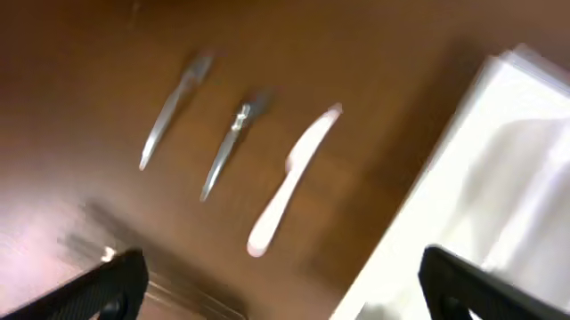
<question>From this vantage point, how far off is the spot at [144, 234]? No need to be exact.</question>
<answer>Roughly 317 mm.</answer>
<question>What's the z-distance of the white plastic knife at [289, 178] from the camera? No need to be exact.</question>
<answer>Roughly 322 mm.</answer>
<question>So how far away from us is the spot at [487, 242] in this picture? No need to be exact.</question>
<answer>Roughly 315 mm.</answer>
